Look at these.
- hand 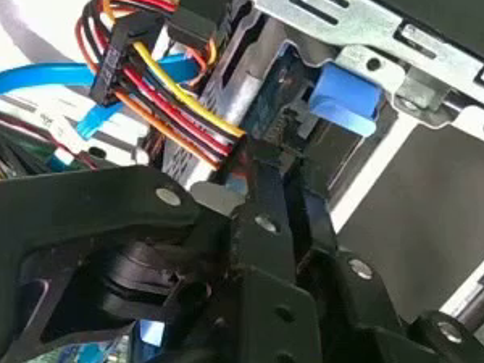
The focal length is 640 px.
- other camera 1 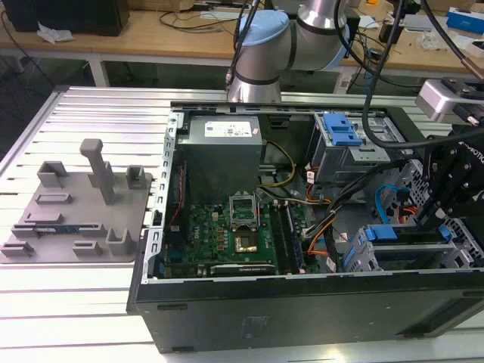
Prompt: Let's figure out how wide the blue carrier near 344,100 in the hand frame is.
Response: 0.6 inches

